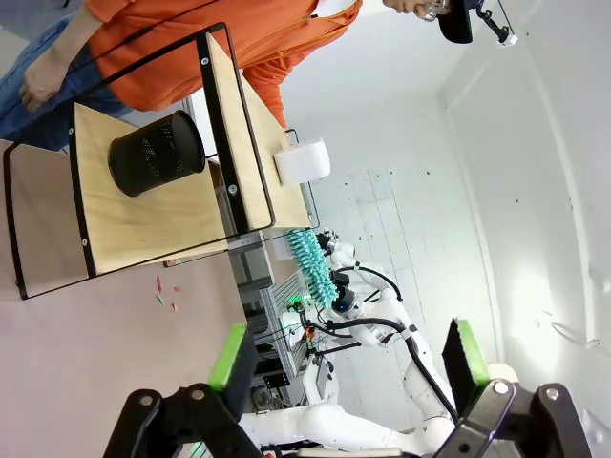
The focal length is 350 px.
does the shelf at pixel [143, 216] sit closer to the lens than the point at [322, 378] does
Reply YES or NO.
YES
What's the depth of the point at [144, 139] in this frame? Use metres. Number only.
0.371
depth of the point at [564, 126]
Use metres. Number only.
1.578
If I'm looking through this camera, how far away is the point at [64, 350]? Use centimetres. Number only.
38.4
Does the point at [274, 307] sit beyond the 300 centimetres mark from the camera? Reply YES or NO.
NO
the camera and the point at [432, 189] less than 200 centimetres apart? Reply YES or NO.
NO
